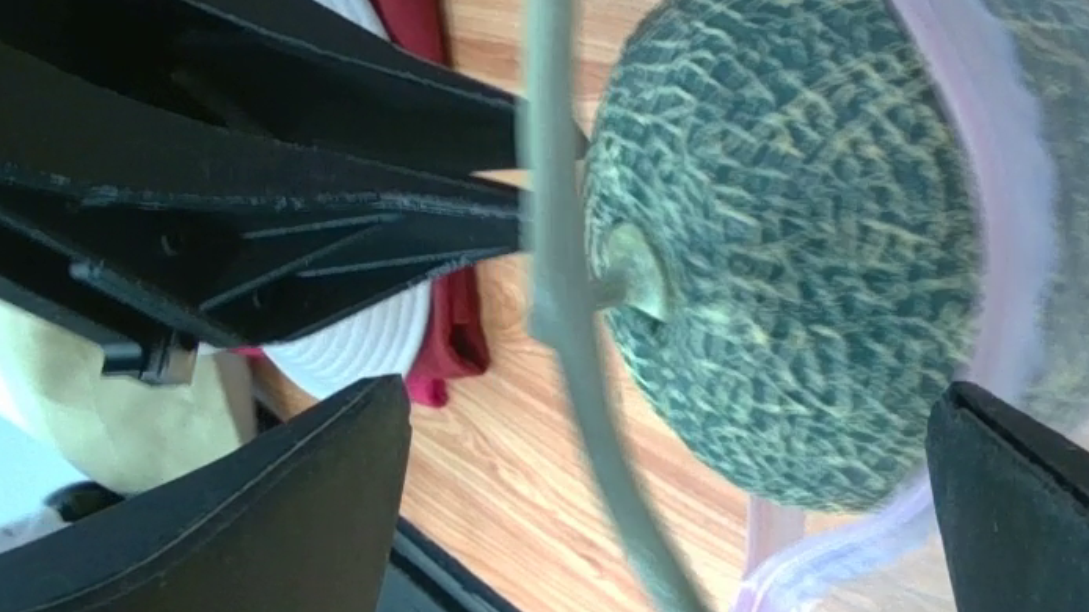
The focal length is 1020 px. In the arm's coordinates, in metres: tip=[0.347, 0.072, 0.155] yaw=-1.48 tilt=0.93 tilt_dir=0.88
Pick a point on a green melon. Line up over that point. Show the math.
Green melon: pixel (779, 185)
Spot straight below the gripper: (781, 349)
Gap right in the image: about -0.006 m
Gap up in the image: about 0.027 m
Image right, in the arm's axes = (cos(yaw), sin(yaw)) = (cos(-1.48), sin(-1.48)) = (0.091, -0.996)
Image up, in the arm's axes = (-sin(yaw), cos(yaw)) = (0.996, 0.091)
Move = gap right * image right + gap up * image up = -0.006 * (0.091, -0.996) + 0.027 * (0.996, 0.091) = (0.026, 0.008) m
Target = tip + move = (0.347, 0.072) + (0.026, 0.008) = (0.373, 0.080) m
Distance to move = sqrt(0.026^2 + 0.008^2) = 0.027 m
Lined up to begin with (within 0.02 m)? 0.027 >= 0.02, so no
